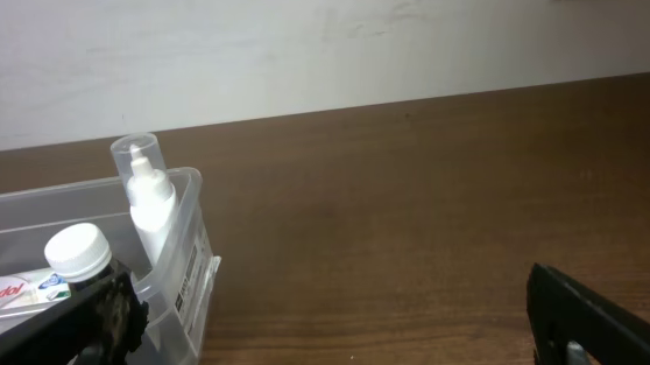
[INFO] left or right from the fingertips to the container @ (1,226): left
[INFO] remaining end effector advance to the white cap @ (77,248) (centimeters): 9.9
[INFO] fingertip-to-white cap @ (77,248) lateral offset (centimeters; count right as positive): -13.7
[INFO] approach-axis distance from the fingertips to the container @ (1,226) (centimeters): 19.1
